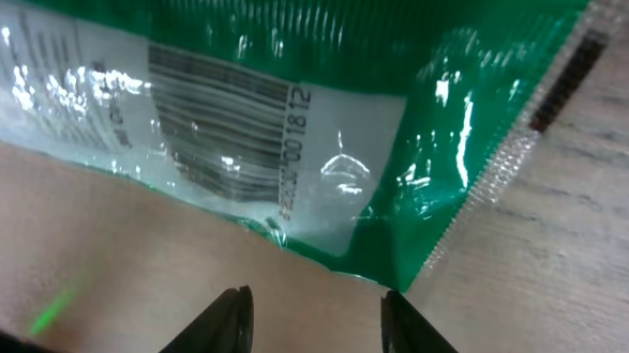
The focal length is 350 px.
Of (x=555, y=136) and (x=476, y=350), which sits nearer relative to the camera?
(x=555, y=136)

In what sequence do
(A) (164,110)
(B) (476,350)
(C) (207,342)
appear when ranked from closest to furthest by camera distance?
(C) (207,342) → (A) (164,110) → (B) (476,350)

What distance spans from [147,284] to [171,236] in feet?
0.16

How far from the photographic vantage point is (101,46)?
0.09 metres

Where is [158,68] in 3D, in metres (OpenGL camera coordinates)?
(-0.039, 0.027, -0.086)

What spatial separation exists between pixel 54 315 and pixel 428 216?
276 mm

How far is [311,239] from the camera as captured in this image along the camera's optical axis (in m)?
0.10

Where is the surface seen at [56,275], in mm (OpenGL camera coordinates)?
(-146, -56, -192)

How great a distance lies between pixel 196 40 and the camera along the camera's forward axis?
8.1cm

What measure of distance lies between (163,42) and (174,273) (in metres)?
0.10

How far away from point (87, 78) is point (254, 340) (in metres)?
0.13

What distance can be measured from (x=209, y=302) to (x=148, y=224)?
0.05m

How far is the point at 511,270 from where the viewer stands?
91mm

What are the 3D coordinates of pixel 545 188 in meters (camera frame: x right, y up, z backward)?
(0.049, -0.003, -0.074)

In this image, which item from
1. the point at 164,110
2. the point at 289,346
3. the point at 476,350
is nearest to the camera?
the point at 164,110

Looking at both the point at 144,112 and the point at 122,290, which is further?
the point at 122,290

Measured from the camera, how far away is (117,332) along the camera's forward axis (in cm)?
22.2

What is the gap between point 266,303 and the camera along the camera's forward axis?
139 mm

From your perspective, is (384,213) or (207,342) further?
(384,213)

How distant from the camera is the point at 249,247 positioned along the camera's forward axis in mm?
117

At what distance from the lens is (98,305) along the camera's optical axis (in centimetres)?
20.1

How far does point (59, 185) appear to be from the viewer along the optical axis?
13.1 centimetres

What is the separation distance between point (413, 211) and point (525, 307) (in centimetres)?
4.6
